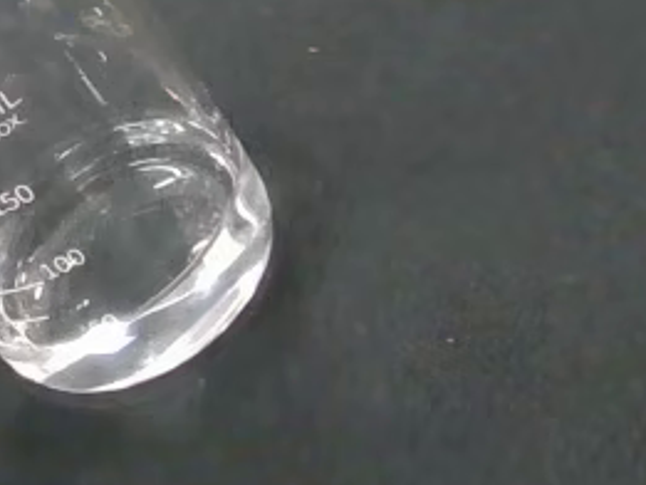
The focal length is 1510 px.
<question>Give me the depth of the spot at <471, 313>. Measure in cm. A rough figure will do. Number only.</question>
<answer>28</answer>
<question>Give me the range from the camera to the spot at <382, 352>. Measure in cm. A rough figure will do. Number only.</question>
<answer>28</answer>
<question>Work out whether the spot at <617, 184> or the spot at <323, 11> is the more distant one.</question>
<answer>spot at <323, 11></answer>
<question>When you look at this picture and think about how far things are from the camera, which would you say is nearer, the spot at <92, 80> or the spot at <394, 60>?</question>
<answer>spot at <92, 80></answer>
